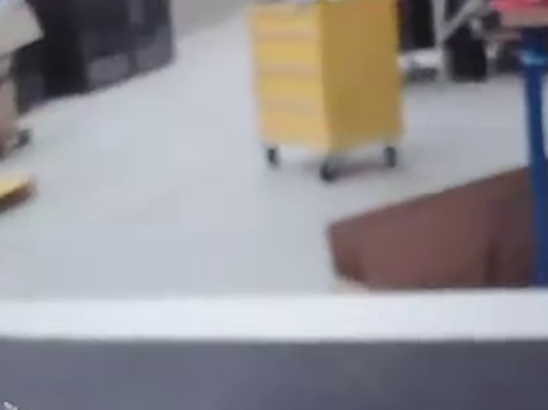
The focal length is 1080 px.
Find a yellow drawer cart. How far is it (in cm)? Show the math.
Location: (328, 76)
Opposite edges: (257, 91), (401, 81)
Size in pixels = √((401 − 257)² + (91 − 81)²) = 144 px
Real size ≈ 67.6 cm
Depth = focal length × real size / size in pixels = 1080 × 67.6 / 144 = 507.0 cm
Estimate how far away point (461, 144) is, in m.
5.307
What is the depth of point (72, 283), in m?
3.786
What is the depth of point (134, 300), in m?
1.272
